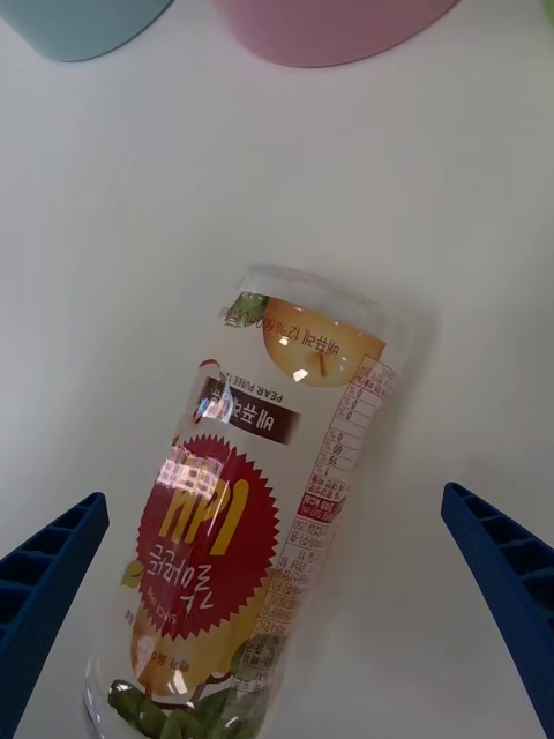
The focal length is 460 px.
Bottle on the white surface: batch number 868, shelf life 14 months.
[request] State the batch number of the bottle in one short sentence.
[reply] The bottle's batch number is 868.
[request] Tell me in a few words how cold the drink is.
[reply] Can't tell from the photo.
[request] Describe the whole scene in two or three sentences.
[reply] A clear cylindrical bottle with a colourful printed label, showing fruit and a red badge with Korean writing, lies on a smooth white surface. Dark blue gripper fingers come in from the left and right edges. Parts of a pale blue-green object, a pink object and a bit of something green show along the top.
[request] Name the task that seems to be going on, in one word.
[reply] Grasping
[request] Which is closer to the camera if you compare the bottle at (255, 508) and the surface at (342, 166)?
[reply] bottle at (255, 508)
